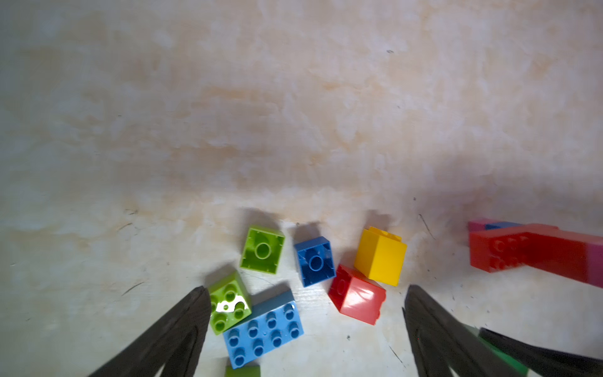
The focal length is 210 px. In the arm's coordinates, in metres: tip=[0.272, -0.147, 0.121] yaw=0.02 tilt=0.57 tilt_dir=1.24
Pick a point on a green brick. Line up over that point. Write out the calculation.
Green brick: at (264, 241)
Going straight down, the gripper lands at: (282, 250)
Gap right in the image ≈ -0.015 m
Gap up in the image ≈ 0.007 m
Image right, in the arm's axes = (cos(yaw), sin(yaw)) = (cos(0.02), sin(0.02)) = (1.000, 0.020)
Image up, in the arm's axes = (-sin(yaw), cos(yaw)) = (-0.020, 1.000)
Move = gap right * image right + gap up * image up = -0.015 * (1.000, 0.020) + 0.007 * (-0.020, 1.000) = (-0.015, 0.007) m
Goal = tip + move = (0.272, -0.147) + (-0.015, 0.007) = (0.257, -0.140) m
Length of the move = sqrt((-0.015)^2 + 0.007^2) = 0.017 m
Lined up already (within 0.02 m)? 0.017 < 0.02, so yes
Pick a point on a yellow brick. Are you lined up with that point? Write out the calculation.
Yellow brick: at (382, 250)
Going straight down, the gripper lands at: (282, 250)
Gap right in the image ≈ 0.093 m
Gap up in the image ≈ -0.004 m
Image right, in the arm's axes = (cos(yaw), sin(yaw)) = (cos(0.02), sin(0.02)) = (1.000, 0.020)
Image up, in the arm's axes = (-sin(yaw), cos(yaw)) = (-0.020, 1.000)
Move = gap right * image right + gap up * image up = 0.093 * (1.000, 0.020) + (-0.004) * (-0.020, 1.000) = (0.093, -0.002) m
Goal = tip + move = (0.272, -0.147) + (0.093, -0.002) = (0.365, -0.149) m
Length of the move = sqrt(0.093^2 + (-0.002)^2) = 0.093 m
Lined up (within 0.02 m)? 0.093 >= 0.02, so no
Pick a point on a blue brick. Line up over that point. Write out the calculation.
Blue brick: at (271, 327)
Going straight down, the gripper lands at: (282, 250)
Gap right in the image ≈ -0.009 m
Gap up in the image ≈ -0.060 m
Image right, in the arm's axes = (cos(yaw), sin(yaw)) = (cos(0.02), sin(0.02)) = (1.000, 0.020)
Image up, in the arm's axes = (-sin(yaw), cos(yaw)) = (-0.020, 1.000)
Move = gap right * image right + gap up * image up = -0.009 * (1.000, 0.020) + (-0.060) * (-0.020, 1.000) = (-0.008, -0.060) m
Goal = tip + move = (0.272, -0.147) + (-0.008, -0.060) = (0.264, -0.207) m
Length of the move = sqrt((-0.008)^2 + (-0.060)^2) = 0.061 m
Lined up already (within 0.02 m)? 0.061 >= 0.02, so no
